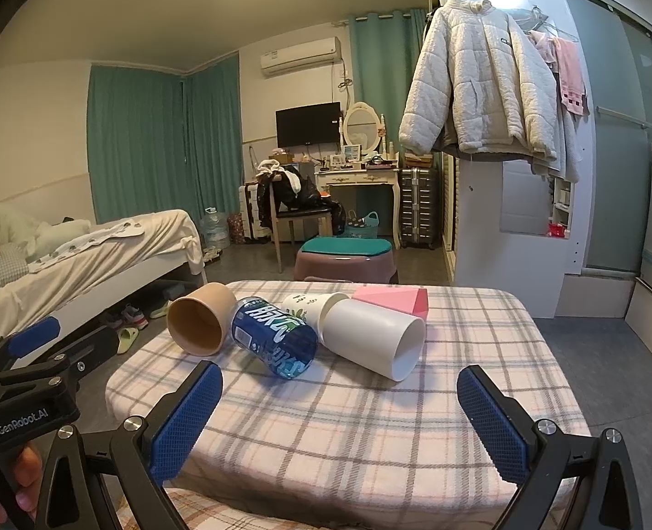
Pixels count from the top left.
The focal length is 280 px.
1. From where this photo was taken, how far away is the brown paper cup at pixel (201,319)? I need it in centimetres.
approx. 41.2 cm
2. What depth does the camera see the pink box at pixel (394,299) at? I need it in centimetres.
approx. 34.5 cm
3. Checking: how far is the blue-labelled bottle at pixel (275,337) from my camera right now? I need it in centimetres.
approx. 27.8 cm
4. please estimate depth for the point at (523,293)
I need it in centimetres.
approx. 115.2 cm
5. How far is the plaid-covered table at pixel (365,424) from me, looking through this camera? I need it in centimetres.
approx. 22.9 cm
